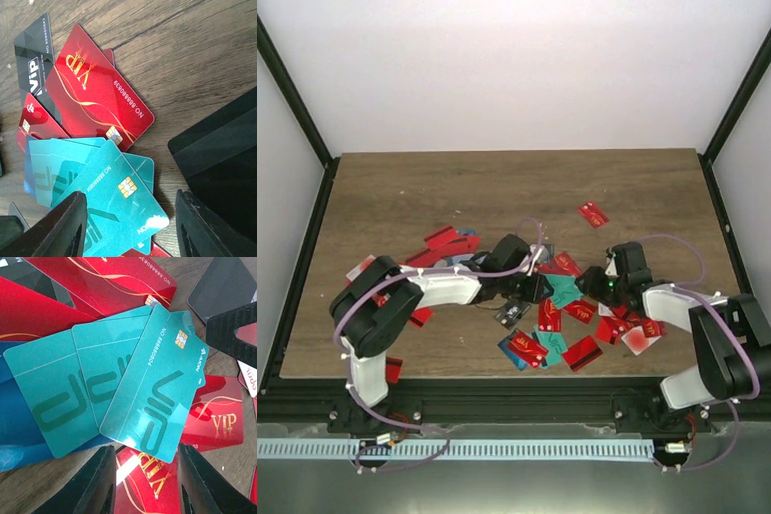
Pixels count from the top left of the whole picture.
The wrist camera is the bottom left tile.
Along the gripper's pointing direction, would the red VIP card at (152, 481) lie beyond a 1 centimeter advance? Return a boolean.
true
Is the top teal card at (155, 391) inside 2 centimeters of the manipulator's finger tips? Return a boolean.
false
